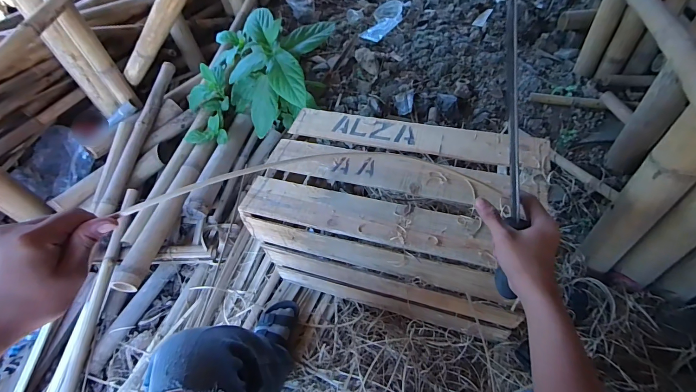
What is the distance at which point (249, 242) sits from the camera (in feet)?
3.40

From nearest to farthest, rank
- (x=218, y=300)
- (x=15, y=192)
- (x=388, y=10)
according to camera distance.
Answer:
(x=218, y=300)
(x=15, y=192)
(x=388, y=10)

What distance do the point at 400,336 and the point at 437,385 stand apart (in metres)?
0.13

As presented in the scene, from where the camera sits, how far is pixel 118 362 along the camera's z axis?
2.922 ft

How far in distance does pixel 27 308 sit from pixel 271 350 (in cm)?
49.8

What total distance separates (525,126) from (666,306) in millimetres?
725

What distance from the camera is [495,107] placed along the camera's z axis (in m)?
1.33

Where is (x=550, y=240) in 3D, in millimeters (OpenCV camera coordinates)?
(234, 52, 381)

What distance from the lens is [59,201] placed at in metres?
1.08

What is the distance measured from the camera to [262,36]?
1130mm

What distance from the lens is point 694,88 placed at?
1.530ft

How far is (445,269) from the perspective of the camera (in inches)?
23.13

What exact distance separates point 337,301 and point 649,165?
752mm

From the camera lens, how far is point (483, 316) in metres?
0.67

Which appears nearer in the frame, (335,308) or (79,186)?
(335,308)

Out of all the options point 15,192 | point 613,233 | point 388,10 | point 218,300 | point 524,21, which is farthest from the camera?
point 388,10

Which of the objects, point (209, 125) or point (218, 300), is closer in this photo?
point (218, 300)

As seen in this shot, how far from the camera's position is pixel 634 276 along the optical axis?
0.80 meters

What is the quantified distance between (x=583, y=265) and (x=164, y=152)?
4.486 ft

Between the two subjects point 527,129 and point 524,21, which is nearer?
point 527,129

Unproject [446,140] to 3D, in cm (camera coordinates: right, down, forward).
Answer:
(22.1, -12.6, 74.0)

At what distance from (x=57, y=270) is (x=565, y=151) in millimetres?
1374

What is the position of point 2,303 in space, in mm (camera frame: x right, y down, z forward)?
(-277, 86, 263)
